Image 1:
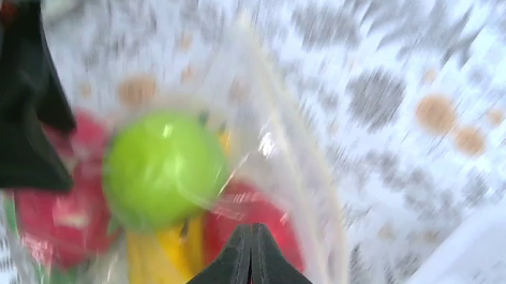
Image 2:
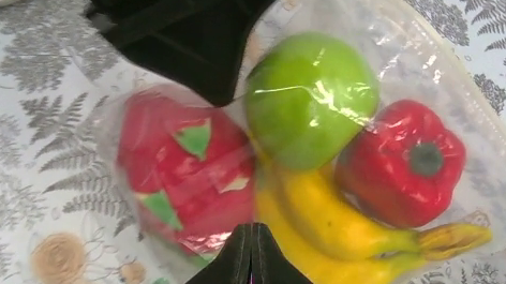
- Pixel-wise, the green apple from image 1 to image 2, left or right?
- Right.
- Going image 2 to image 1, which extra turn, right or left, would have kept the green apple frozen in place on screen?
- Left.
